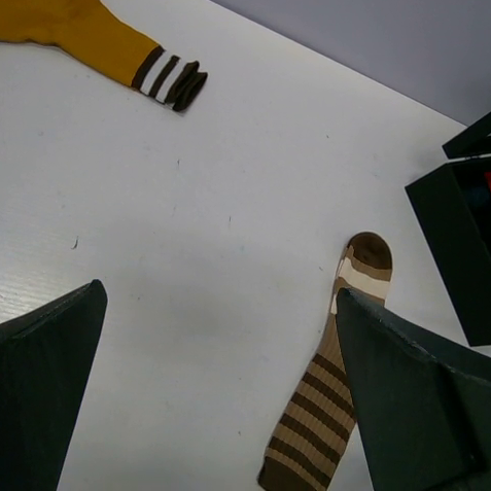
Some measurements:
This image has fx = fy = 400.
If this image had been mistakenly mirrored left-to-right, on which side of the striped cuff would the sock seen at (306, 447) appear, left or right?
[A] right
[B] left

B

To switch this shot from landscape to portrait, suppose you rotate it a quarter turn to the right, clockwise. Would the striped cuff then sit below or above the sock seen at (306, 447)?
[A] below
[B] above

B

